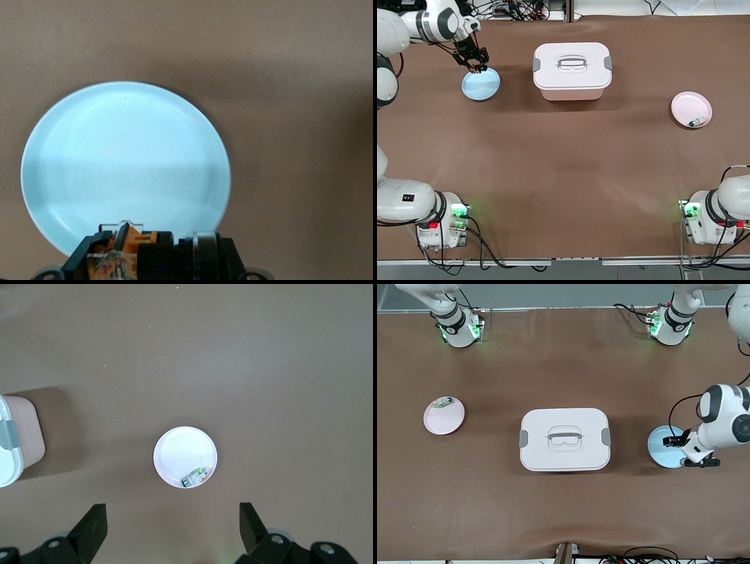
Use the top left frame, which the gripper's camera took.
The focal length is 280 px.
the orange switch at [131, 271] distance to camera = 125 millimeters
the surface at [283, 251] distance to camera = 307 millimeters
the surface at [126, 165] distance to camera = 251 millimeters
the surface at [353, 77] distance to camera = 261 millimeters
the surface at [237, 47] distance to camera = 240 millimeters
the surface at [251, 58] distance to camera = 244 millimeters
